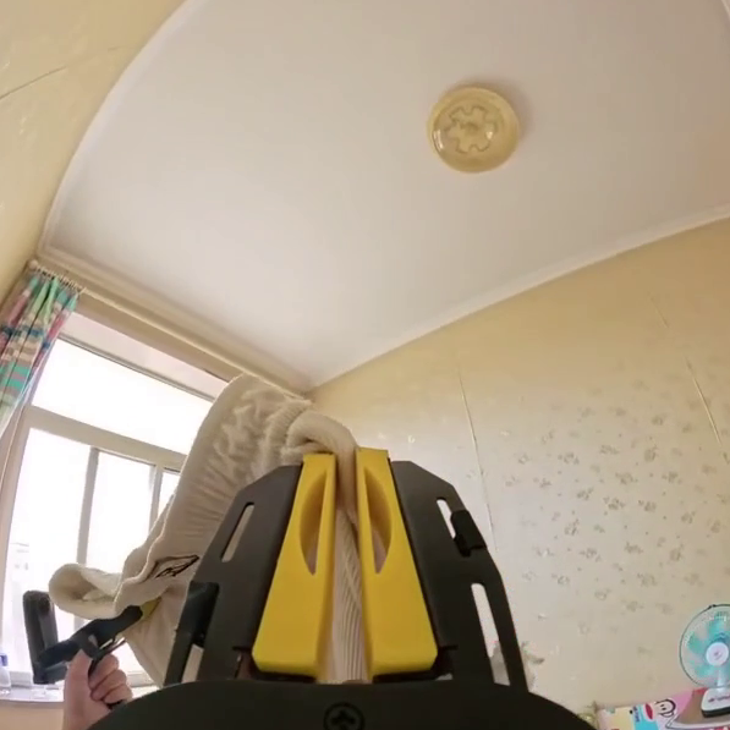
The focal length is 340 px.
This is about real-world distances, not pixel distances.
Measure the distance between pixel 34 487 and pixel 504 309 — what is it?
3.132 meters

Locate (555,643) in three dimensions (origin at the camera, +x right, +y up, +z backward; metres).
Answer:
(1.018, -1.314, -1.189)

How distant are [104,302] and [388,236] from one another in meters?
1.953

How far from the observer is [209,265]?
2.171 meters

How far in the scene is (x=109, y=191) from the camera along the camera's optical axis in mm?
1627

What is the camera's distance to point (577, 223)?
1.873 meters

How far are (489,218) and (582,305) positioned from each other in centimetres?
77.4

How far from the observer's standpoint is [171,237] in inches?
77.46

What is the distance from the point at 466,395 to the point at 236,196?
1825mm

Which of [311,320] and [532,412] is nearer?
[532,412]

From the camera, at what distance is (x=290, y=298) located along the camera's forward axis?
7.965ft

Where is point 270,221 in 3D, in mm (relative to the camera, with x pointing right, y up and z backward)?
(-530, 860, -1948)

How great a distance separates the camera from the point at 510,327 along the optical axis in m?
2.212

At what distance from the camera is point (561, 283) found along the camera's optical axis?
6.920ft

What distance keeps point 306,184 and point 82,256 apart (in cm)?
164.5

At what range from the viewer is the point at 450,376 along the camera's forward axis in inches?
92.34

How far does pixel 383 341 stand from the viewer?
2.766m

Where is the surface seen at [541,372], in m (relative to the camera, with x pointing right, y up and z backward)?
(1.057, 0.001, -1.955)

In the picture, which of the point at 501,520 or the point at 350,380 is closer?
the point at 501,520

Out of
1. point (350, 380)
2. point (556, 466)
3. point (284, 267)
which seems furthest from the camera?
point (350, 380)

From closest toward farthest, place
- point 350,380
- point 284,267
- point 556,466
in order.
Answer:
point 556,466
point 284,267
point 350,380

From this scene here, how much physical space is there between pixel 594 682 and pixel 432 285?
2.511 meters

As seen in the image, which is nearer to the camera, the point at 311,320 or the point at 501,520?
the point at 501,520
